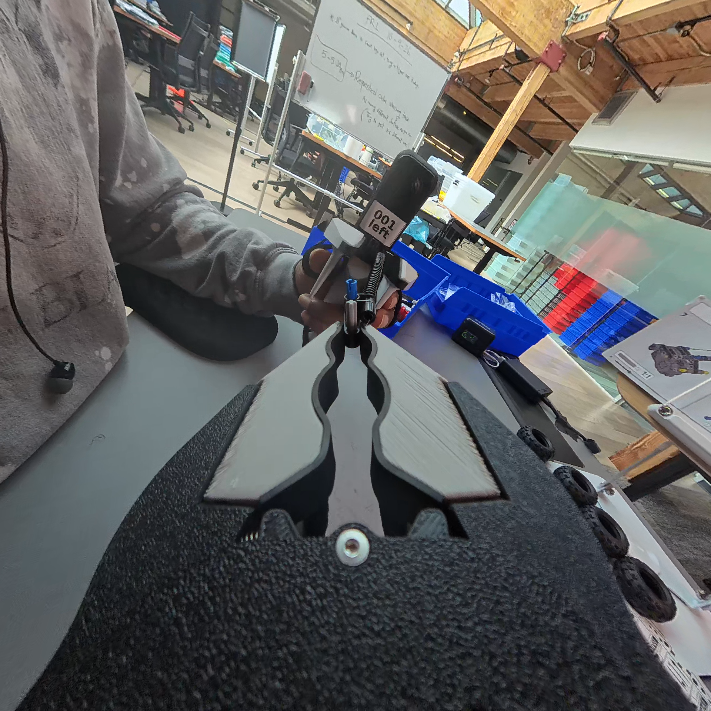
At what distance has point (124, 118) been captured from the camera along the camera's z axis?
0.272m

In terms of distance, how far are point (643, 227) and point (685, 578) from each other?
5.000m

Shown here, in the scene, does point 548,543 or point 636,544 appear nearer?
point 548,543

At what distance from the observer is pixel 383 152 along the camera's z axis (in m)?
2.206

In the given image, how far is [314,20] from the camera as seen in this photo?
69.00 inches

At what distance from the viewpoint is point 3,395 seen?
17.2cm

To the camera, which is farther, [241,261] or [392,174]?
[241,261]

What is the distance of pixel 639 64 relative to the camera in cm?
423.6

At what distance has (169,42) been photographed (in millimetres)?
3205

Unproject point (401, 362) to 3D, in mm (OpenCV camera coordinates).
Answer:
(16, 2, 106)

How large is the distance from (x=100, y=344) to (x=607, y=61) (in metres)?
7.079

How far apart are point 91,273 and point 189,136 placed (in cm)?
469.8

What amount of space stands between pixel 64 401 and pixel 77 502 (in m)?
0.070

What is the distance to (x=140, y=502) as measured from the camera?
6.3cm

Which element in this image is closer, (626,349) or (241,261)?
(241,261)

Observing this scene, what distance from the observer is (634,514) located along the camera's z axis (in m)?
0.454

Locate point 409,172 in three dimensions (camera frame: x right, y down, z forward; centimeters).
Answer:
(4.9, -16.6, 27.0)

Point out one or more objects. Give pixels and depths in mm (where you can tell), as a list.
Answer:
- instruction booklet (661, 354): 369 mm
- white tray (654, 558)
- grey table (161, 384): 266 mm
